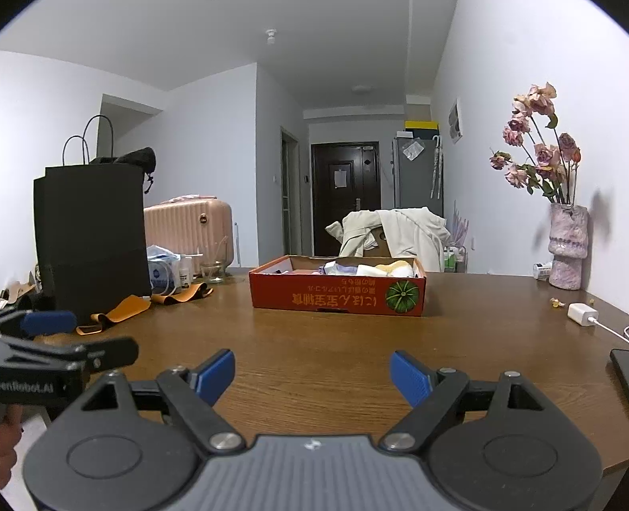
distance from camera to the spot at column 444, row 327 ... 17 in
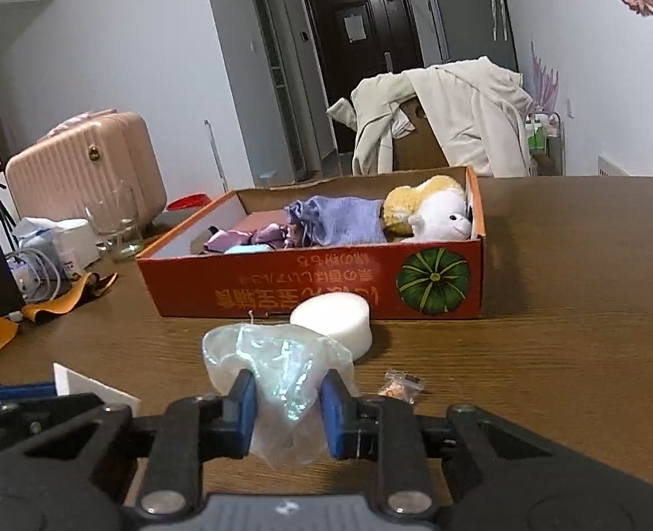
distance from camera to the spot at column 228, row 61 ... 104 in
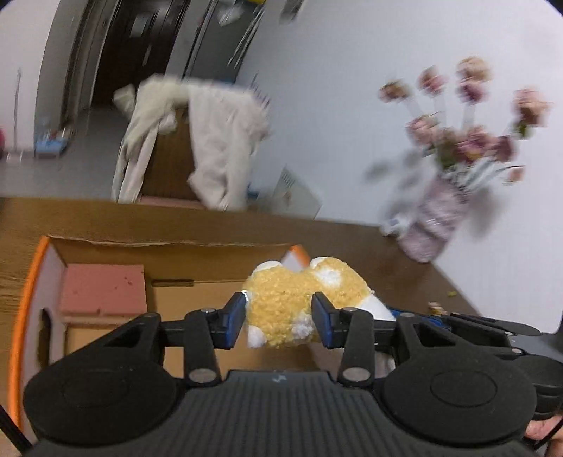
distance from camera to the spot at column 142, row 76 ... 125 in
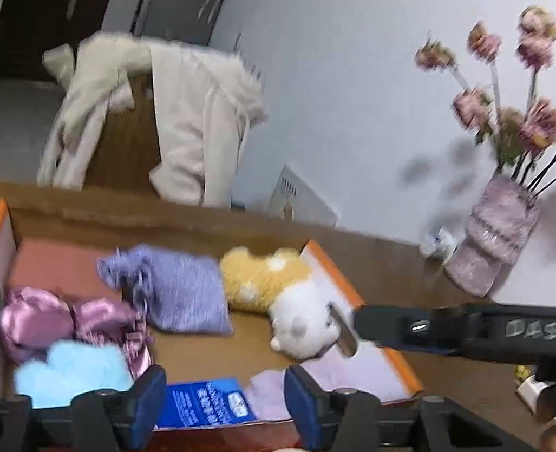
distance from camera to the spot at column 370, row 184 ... 47 in
